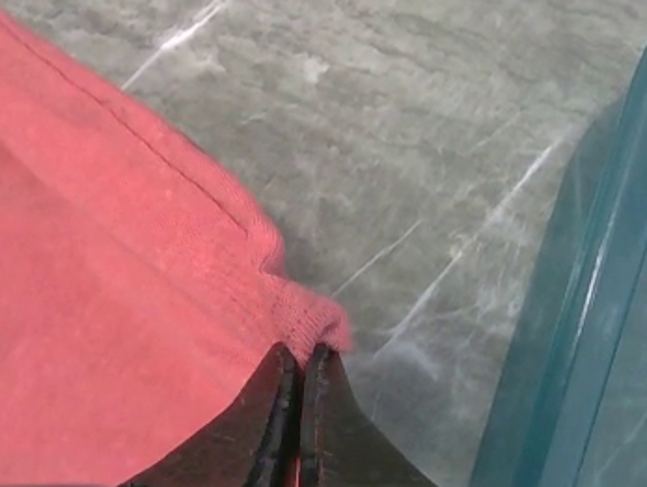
Answer this for the image: pixel [523, 144] closer to the camera than pixel [565, 310]?
Options: Yes | No
No
What is the direct line distance between pixel [523, 144] and pixel [586, 49]?
Options: 0.9 inches | 1.6 inches | 0.5 inches
1.6 inches
I'd like the distance from the camera to pixel [524, 310].
Options: 10.0 inches | 5.5 inches
10.0 inches
